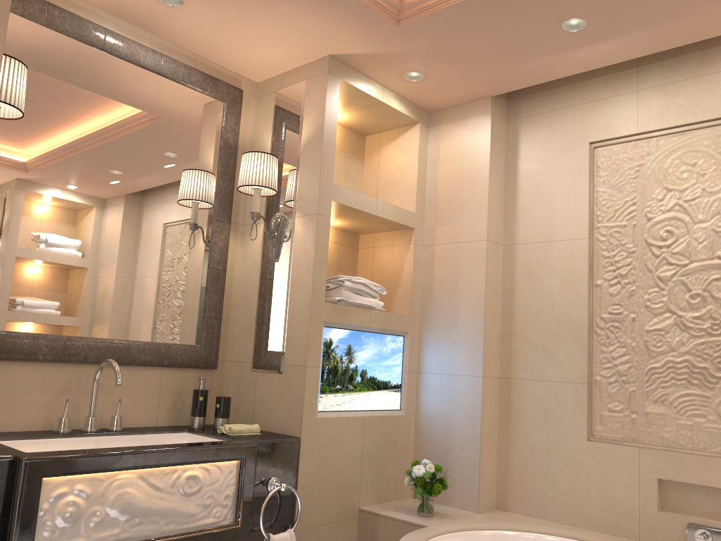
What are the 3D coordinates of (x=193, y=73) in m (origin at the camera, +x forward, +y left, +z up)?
(2.76, 0.74, 0.87)

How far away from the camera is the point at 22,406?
220cm

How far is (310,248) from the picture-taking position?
104 inches

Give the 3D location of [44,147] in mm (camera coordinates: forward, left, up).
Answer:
(2281, 1156, 449)

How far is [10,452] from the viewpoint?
5.74 feet

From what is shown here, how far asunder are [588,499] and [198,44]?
2.56 meters

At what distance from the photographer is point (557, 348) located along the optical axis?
110 inches

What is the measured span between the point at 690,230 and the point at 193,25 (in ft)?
7.21

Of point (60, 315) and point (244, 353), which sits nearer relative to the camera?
point (60, 315)

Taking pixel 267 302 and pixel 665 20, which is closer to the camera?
pixel 665 20

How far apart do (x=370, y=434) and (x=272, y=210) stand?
111 cm

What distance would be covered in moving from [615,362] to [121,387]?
6.68 feet

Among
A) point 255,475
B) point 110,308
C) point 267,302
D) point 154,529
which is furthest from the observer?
point 267,302

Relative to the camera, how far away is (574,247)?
9.26 ft

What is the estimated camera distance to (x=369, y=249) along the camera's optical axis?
335 cm

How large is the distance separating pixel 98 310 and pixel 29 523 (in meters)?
0.89

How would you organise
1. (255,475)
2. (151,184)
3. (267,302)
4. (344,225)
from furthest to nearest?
(344,225) → (267,302) → (151,184) → (255,475)

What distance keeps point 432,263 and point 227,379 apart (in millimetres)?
1147

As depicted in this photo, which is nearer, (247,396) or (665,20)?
(665,20)

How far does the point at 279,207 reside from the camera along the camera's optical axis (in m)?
2.81

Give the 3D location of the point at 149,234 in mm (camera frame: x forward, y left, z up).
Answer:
(2578, 871, 150)

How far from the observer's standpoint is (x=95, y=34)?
2427 mm

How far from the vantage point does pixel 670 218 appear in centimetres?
259
